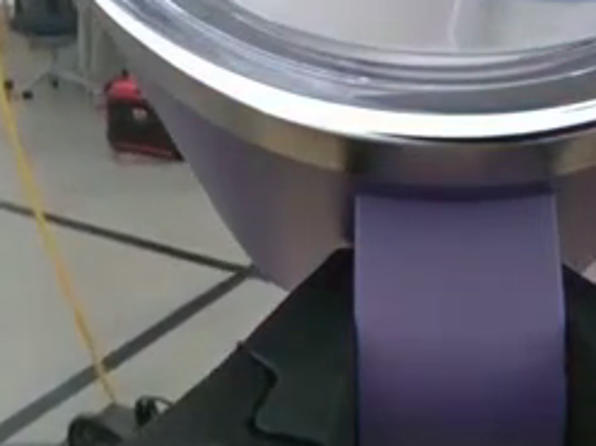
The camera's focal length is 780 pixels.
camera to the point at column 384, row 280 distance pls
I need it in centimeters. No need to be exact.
around 8 centimeters

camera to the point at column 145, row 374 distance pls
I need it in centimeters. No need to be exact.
around 259 centimeters

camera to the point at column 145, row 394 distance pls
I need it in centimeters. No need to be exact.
around 250 centimeters

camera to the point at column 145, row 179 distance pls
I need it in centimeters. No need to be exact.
around 433 centimeters

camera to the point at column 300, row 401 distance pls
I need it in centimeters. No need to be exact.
around 7 centimeters

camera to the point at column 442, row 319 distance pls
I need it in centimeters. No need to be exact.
around 8 centimeters

